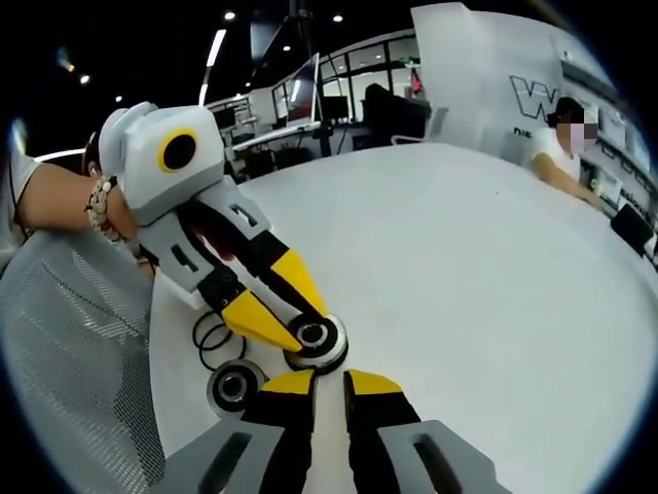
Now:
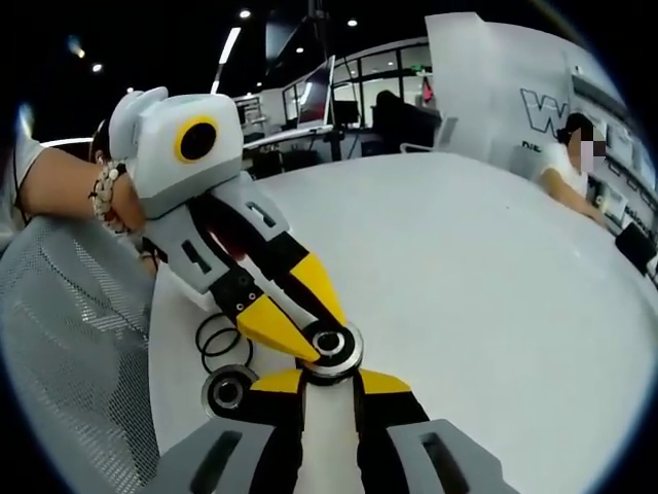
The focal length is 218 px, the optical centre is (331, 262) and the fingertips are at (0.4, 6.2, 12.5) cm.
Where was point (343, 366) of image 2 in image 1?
[327, 357]
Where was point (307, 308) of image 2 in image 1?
[291, 302]
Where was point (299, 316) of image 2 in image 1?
[284, 310]
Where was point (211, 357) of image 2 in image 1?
[207, 351]
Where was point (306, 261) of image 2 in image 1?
[286, 257]
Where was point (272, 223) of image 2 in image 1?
[254, 223]
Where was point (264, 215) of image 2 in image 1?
[247, 216]
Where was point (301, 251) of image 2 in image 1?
[282, 247]
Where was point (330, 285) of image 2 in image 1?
[310, 279]
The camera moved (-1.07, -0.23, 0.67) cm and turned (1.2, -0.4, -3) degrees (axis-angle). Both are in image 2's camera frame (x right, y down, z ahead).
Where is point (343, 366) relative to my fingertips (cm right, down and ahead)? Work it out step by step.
Same point in image 1: (327, 357)
Lens distortion: too large to triangulate
Depth ~ 11.3 cm
Right of the camera ~ 0.7 cm
Down from the camera ~ 5.9 cm
From the fingertips = (right, down, depth) - fingertips = (0.7, 5.9, 11.3) - (0.4, 6.2, 12.5) = (0.3, -0.3, -1.2) cm
Would closing now pinch that exact spot? yes
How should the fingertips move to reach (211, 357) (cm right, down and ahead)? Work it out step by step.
Same point in image 1: (207, 351)
Lens distortion: too large to triangulate
Depth ~ 13.6 cm
Right of the camera ~ -9.1 cm
Down from the camera ~ 7.2 cm
From the fingertips = (right, down, depth) - fingertips = (-9.1, 7.2, 13.6) - (0.4, 6.2, 12.5) = (-9.5, 1.0, 1.1) cm
Would closing now pinch that exact spot? no
